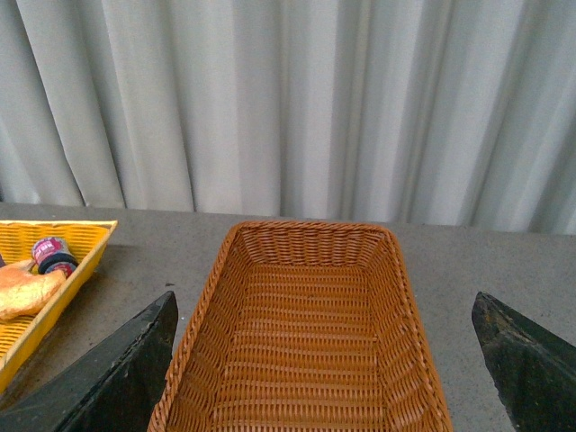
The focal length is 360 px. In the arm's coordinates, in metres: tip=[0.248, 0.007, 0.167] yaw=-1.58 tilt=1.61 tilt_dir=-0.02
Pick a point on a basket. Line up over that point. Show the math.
Basket: at (304, 339)
Going straight down, the gripper lands: below the picture
Gap right in the picture ≈ 0.007 m
Gap up in the picture ≈ 0.230 m
Picture right, in the arm's axes = (cos(yaw), sin(yaw)) = (cos(-1.58), sin(-1.58)) = (-0.009, -1.000)
Picture up, in the arm's axes = (-sin(yaw), cos(yaw)) = (1.000, -0.009)
Move = gap right × picture right + gap up × picture up = 0.007 × (-0.009, -1.000) + 0.230 × (1.000, -0.009) = (0.230, -0.009) m
Goal = tip + move = (0.248, 0.007) + (0.230, -0.009) = (0.478, -0.002) m
Length of the move = √(0.230² + (-0.009)²) = 0.230 m
Lined up before moving (within 0.02 m)? 0.230 ≥ 0.02, so no
